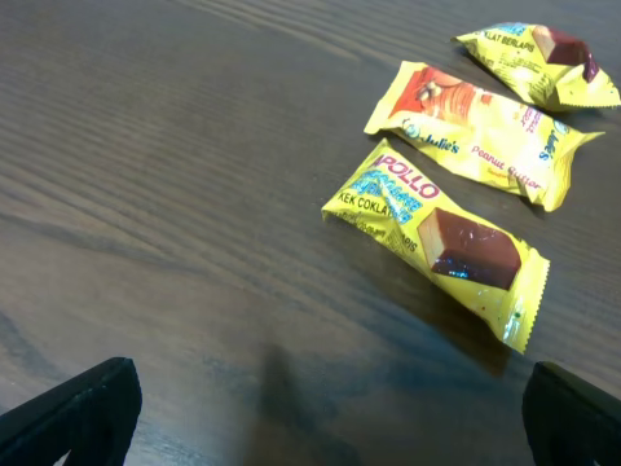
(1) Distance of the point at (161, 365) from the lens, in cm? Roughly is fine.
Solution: 18 cm
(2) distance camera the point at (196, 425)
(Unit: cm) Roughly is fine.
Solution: 17 cm
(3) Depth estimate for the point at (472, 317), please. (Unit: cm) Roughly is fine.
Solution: 19 cm
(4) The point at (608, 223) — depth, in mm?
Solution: 225 mm
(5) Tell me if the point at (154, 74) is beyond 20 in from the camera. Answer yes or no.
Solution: no
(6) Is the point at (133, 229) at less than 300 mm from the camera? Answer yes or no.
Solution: yes
